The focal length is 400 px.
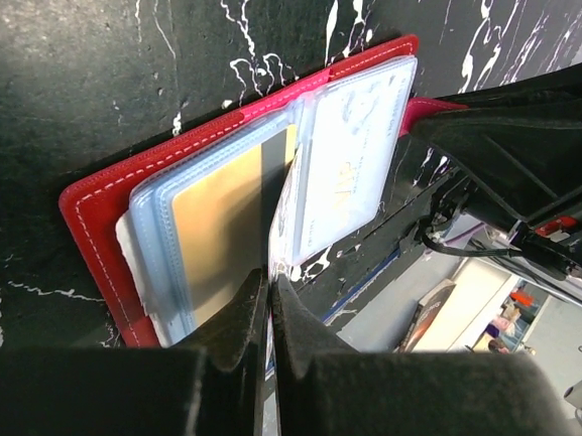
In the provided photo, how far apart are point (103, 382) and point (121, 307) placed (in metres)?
0.102

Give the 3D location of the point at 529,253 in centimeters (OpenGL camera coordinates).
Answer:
(23.1, -3.4, -39.0)

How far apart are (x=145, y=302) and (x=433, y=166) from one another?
25.7 centimetres

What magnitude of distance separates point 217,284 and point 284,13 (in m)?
0.093

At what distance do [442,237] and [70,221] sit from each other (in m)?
0.431

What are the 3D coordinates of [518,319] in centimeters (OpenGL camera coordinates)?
(164.2, -73.4, -287.5)

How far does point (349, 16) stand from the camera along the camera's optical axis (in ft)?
0.462

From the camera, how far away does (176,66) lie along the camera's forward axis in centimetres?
10.0

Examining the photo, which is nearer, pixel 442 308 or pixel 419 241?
pixel 419 241

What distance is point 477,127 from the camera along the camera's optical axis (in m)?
0.203

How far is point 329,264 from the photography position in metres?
0.260

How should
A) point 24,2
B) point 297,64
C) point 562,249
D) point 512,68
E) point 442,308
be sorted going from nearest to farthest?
1. point 24,2
2. point 297,64
3. point 512,68
4. point 562,249
5. point 442,308

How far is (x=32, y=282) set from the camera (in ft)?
0.327

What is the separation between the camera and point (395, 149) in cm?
23.9

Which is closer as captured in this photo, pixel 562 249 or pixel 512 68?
pixel 512 68

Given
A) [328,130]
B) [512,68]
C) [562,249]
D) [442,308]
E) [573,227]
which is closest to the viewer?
[328,130]

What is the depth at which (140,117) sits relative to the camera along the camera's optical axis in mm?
99

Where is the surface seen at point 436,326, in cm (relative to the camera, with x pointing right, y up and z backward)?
(30.6, -23.0, -83.7)

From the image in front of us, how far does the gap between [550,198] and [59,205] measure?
216 mm

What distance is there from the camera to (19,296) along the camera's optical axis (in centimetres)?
9.9

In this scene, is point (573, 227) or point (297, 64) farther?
point (573, 227)

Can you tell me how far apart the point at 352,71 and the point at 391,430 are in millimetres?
146

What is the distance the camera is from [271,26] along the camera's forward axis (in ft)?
0.382
